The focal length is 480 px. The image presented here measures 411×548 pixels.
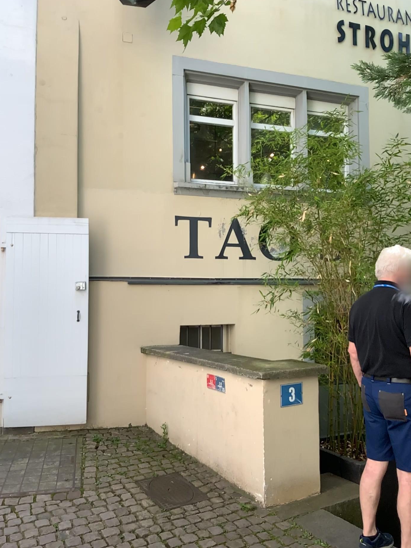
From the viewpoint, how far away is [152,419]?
16.3ft

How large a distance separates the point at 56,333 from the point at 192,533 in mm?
2499

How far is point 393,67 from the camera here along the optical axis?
7.98 feet

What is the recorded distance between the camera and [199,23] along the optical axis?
3571mm

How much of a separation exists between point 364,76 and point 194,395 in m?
2.85

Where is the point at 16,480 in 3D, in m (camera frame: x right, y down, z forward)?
(-1.44, 1.58, 3.66)

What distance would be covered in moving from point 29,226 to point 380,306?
3.52m

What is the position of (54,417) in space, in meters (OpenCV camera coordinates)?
(-1.49, 1.42, 4.71)

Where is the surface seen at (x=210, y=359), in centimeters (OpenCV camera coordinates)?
(4, 74, 410)

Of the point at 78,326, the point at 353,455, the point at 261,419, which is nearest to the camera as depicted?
the point at 261,419

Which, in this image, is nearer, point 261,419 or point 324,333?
point 261,419

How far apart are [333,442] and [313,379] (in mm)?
1078

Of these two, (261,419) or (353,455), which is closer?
(261,419)

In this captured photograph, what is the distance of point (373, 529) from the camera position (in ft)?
8.82

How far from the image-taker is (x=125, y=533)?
294cm

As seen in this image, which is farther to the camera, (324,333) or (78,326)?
(78,326)

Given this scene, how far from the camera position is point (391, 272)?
261 centimetres

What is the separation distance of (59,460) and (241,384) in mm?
1766

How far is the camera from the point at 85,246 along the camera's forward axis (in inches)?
191

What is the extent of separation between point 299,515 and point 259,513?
0.88 ft

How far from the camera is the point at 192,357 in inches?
171

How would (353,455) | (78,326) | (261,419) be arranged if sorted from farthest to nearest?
(78,326) → (353,455) → (261,419)

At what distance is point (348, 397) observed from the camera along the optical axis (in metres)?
4.24
